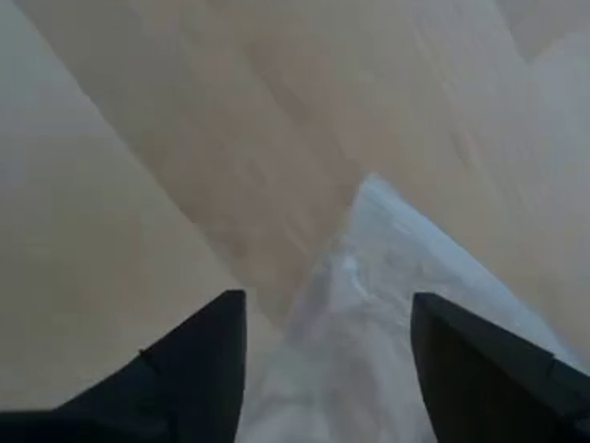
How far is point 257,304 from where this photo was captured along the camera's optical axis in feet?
0.52

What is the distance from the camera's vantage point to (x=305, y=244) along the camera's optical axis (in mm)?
162

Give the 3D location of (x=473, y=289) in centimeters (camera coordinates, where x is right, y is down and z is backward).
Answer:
(6.3, 2.4, -18.5)

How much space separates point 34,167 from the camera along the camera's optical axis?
0.14 metres

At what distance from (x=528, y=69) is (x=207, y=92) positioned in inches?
4.57

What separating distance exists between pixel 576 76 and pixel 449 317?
0.15m

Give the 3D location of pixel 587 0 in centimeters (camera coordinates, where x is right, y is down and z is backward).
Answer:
(10.9, -8.2, -19.3)

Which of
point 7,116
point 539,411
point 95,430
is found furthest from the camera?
point 7,116

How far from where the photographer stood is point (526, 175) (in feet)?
0.62

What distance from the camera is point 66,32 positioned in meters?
0.14

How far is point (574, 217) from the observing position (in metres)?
0.20

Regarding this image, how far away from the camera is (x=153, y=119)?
144mm

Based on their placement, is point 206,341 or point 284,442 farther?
point 284,442

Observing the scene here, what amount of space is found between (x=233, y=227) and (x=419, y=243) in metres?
0.06

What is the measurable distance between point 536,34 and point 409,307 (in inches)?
4.22

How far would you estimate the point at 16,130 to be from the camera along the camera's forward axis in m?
0.13

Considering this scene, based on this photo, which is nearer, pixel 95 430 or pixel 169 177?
pixel 95 430
